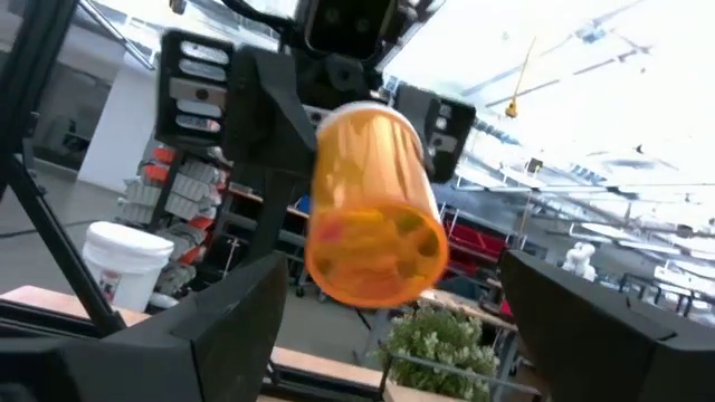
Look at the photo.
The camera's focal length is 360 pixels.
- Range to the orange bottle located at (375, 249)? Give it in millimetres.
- 102 mm
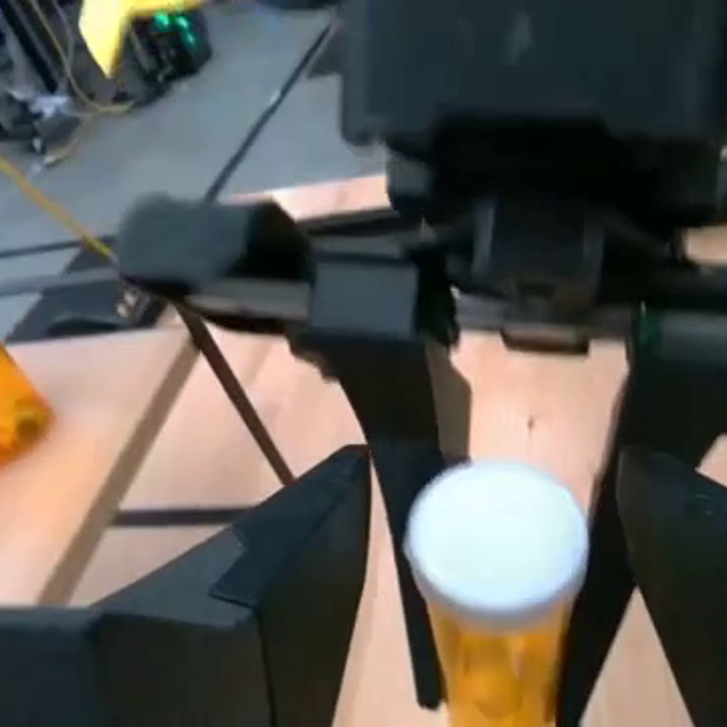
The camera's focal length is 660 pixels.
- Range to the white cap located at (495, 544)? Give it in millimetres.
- 95 mm
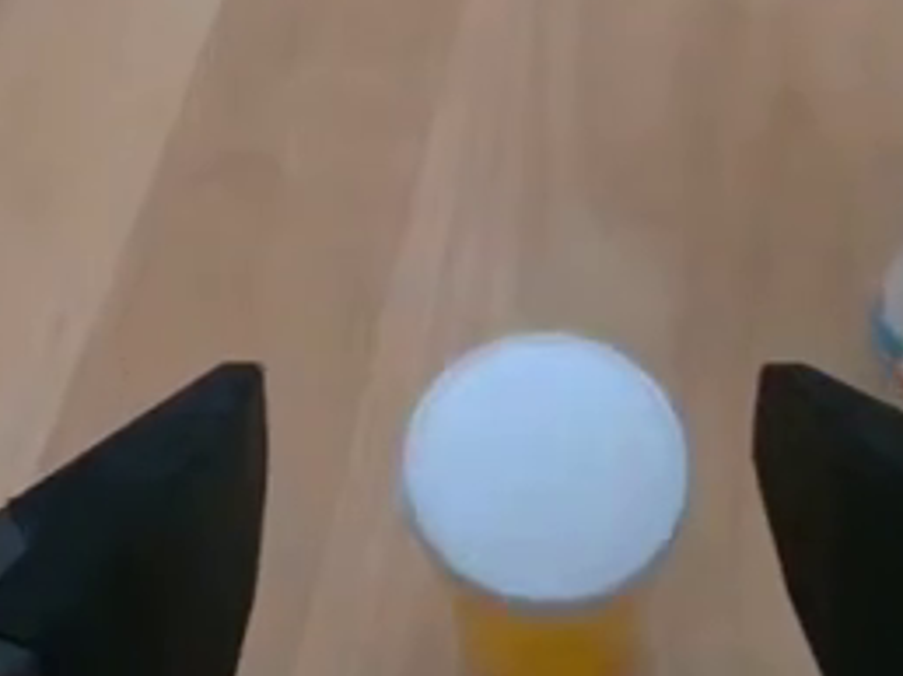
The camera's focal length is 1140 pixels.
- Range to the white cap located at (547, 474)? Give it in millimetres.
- 107 mm
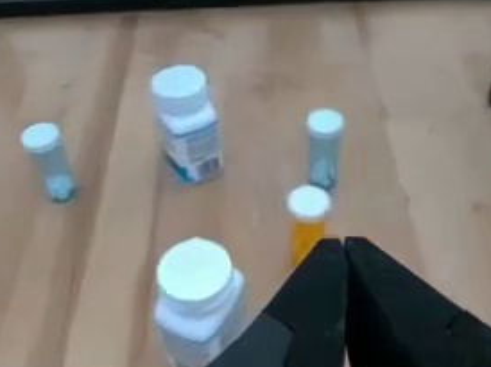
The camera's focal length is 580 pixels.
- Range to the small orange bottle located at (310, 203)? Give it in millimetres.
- 364 mm
